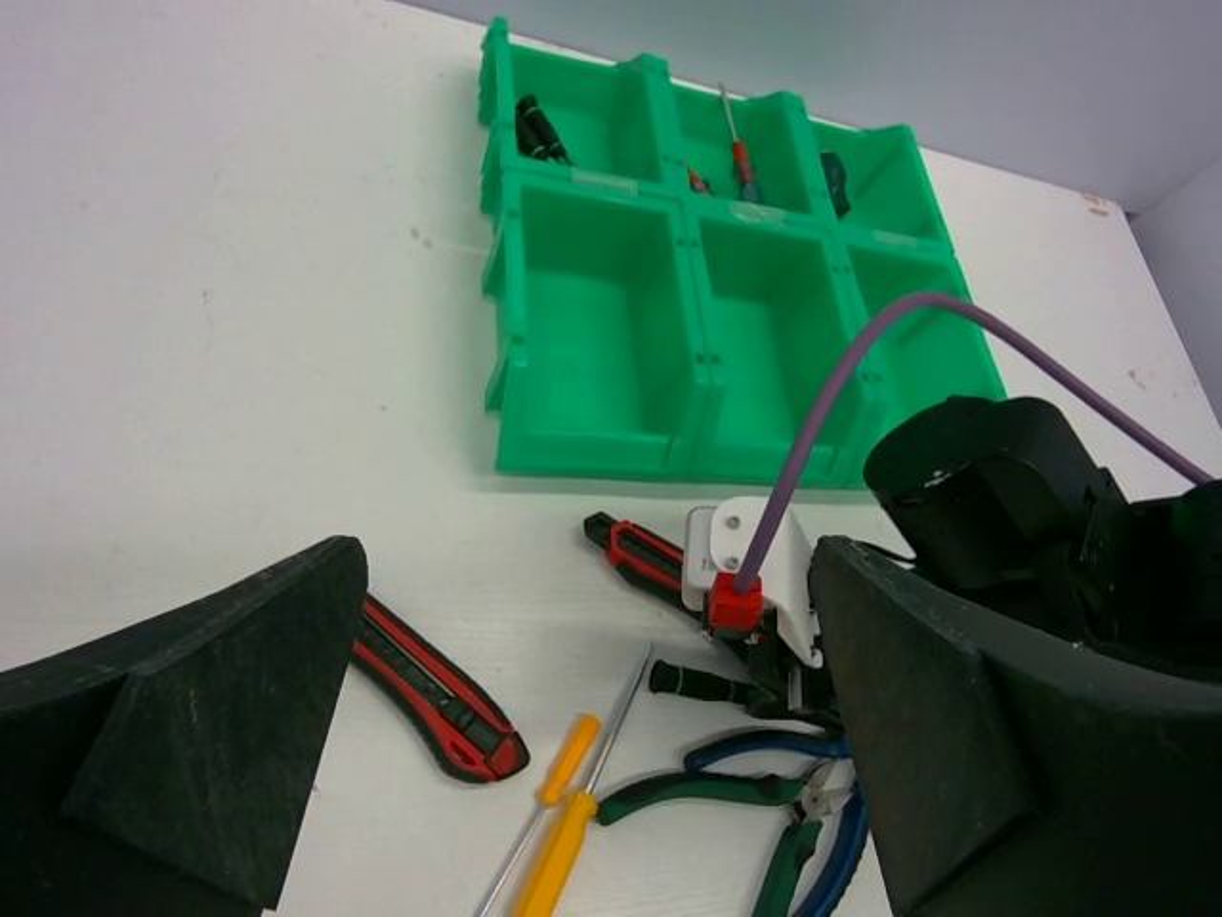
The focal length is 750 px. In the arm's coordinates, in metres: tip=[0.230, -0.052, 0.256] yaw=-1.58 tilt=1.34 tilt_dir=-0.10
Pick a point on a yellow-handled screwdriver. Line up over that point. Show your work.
Yellow-handled screwdriver: pixel (566, 839)
Going straight down, the gripper lands at: (435, 712)
Error right in the picture ≈ 0.070 m
Error up in the picture ≈ -0.058 m
Picture right, in the arm's axes = (cos(yaw), sin(yaw)) = (cos(-1.58), sin(-1.58)) = (-0.009, -1.000)
Picture up, in the arm's axes = (-sin(yaw), cos(yaw)) = (1.000, -0.009)
Move = error right × picture right + error up × picture up = 0.070 × (-0.009, -1.000) + (-0.058) × (1.000, -0.009) = (-0.059, -0.069) m
Target = tip + move = (0.230, -0.052) + (-0.059, -0.069) = (0.171, -0.121) m
Length of the move = √((-0.059)² + (-0.069)²) = 0.091 m
Lined up to begin with (within 0.02 m)? 0.091 ≥ 0.02, so no
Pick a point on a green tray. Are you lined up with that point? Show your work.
Green tray: pixel (676, 323)
Going straight down, the gripper lands at: (435, 712)
Error right in the picture ≈ 0.120 m
Error up in the picture ≈ 0.229 m
Picture right, in the arm's axes = (cos(yaw), sin(yaw)) = (cos(-1.58), sin(-1.58)) = (-0.009, -1.000)
Picture up, in the arm's axes = (-sin(yaw), cos(yaw)) = (1.000, -0.009)
Move = error right × picture right + error up × picture up = 0.120 × (-0.009, -1.000) + 0.229 × (1.000, -0.009) = (0.228, -0.122) m
Target = tip + move = (0.230, -0.052) + (0.228, -0.122) = (0.458, -0.174) m
Length of the move = √(0.228² + (-0.122)²) = 0.259 m
Lined up (within 0.02 m)? 0.259 ≥ 0.02, so no
